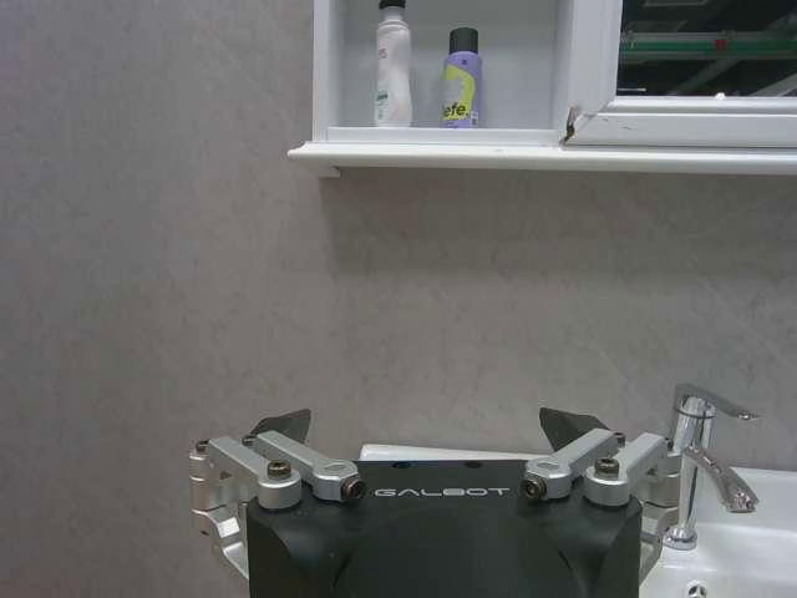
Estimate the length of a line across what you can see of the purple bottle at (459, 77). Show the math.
Real span ≈ 4.2 cm
Edge pixels: (443, 77), (481, 78)
Span in the image = sqrt((481 - 443)^2 + (78 - 77)^2) = 38 px
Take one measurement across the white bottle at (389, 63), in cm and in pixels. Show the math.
Real span ≈ 3.5 cm
Edge pixels: (377, 63), (409, 63)
Span in the image = 409 - 377 = 32 px
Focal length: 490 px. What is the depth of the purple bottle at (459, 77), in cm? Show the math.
Distance from the camera = focal length * real span / span in the image = 490 * 4.2 / 38 = 54.2 cm
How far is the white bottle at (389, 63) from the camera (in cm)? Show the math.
Distance from the camera = focal length * real span / span in the image = 490 * 3.5 / 32 = 53.6 cm
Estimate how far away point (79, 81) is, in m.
0.654
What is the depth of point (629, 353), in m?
0.622
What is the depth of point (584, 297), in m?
0.619
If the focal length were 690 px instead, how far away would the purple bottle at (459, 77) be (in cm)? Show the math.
Distance from the camera = focal length * real span / span in the image = 690 * 4.2 / 38 = 76.3 cm
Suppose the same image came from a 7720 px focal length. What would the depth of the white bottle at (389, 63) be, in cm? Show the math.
Distance from the camera = focal length * real span / span in the image = 7720 * 3.5 / 32 = 844.4 cm
